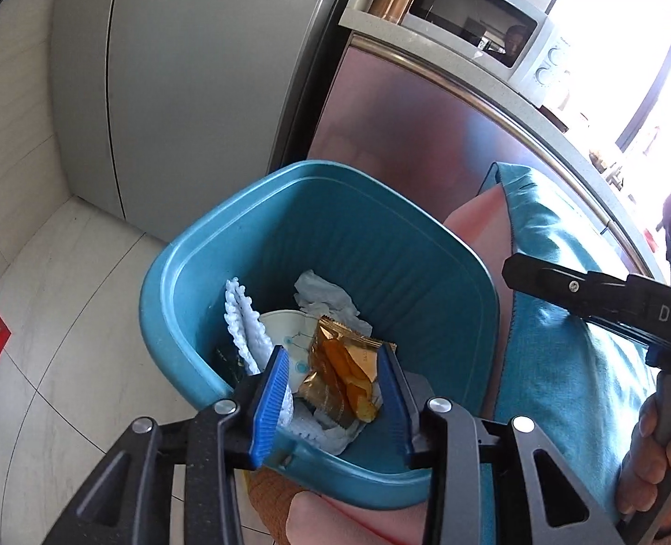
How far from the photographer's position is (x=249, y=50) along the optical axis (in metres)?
0.355

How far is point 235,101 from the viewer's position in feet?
1.416

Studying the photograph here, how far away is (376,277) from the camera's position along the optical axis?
0.251 metres

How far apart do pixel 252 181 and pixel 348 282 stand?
1.313ft

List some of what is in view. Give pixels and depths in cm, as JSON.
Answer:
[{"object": "gold snack wrapper", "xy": [338, 375], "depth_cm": 22.2}, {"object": "paper cup", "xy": [285, 333], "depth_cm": 24.4}, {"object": "blue bin", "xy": [218, 305], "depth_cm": 19.1}]

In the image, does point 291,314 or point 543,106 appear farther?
point 543,106

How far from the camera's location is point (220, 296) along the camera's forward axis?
0.189 meters

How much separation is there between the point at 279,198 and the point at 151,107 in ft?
1.806

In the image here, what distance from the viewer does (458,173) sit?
518 mm

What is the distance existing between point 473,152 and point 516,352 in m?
0.479

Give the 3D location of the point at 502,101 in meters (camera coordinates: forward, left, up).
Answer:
(0.379, -0.298, 0.307)

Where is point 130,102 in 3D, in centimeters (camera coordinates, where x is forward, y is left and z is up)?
(44.8, 47.4, 40.1)

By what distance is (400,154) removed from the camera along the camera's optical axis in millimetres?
530

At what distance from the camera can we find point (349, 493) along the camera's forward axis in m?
0.081

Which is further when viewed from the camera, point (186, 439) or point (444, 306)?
point (444, 306)

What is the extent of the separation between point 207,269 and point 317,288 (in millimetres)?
128

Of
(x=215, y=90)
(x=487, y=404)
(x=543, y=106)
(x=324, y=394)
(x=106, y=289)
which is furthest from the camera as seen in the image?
(x=106, y=289)

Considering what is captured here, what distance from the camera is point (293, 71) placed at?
379mm
